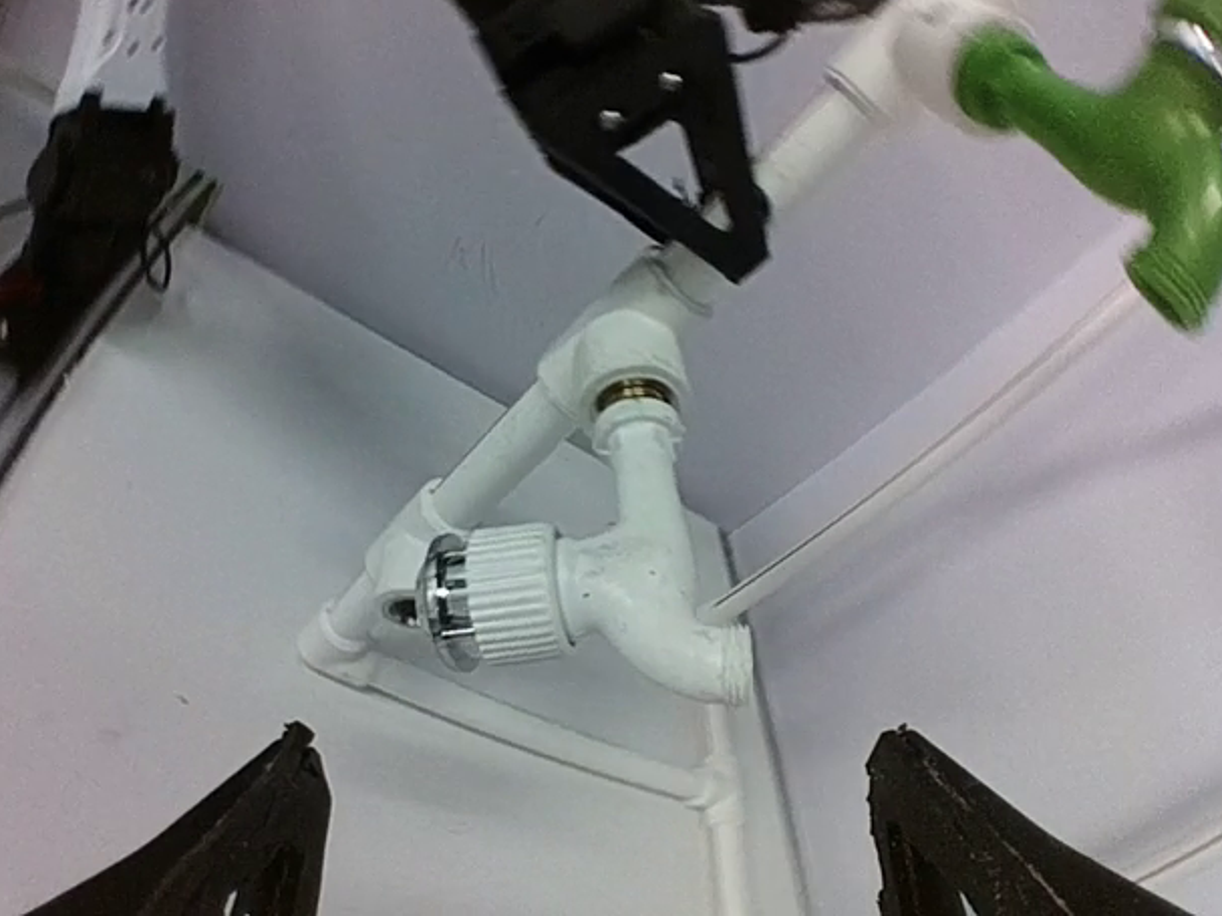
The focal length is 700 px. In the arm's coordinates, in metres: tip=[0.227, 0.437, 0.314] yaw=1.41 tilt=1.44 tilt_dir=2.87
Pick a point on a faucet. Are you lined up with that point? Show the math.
Faucet: pixel (637, 594)
Spot straight below the gripper: below the image
Offset right in the image ≈ 0.030 m
Offset up in the image ≈ 0.070 m
Image right, in the arm's axes = (cos(yaw), sin(yaw)) = (cos(1.41), sin(1.41)) = (0.160, 0.987)
Image up, in the arm's axes = (-sin(yaw), cos(yaw)) = (-0.987, 0.160)
Move = offset right × image right + offset up × image up = 0.030 × (0.160, 0.987) + 0.070 × (-0.987, 0.160) = (-0.064, 0.041) m
Goal = tip + move = (0.227, 0.437) + (-0.064, 0.041) = (0.163, 0.478) m
Length of the move = √((-0.064)² + 0.041²) = 0.076 m
Lined up (within 0.02 m)? 0.076 ≥ 0.02, so no
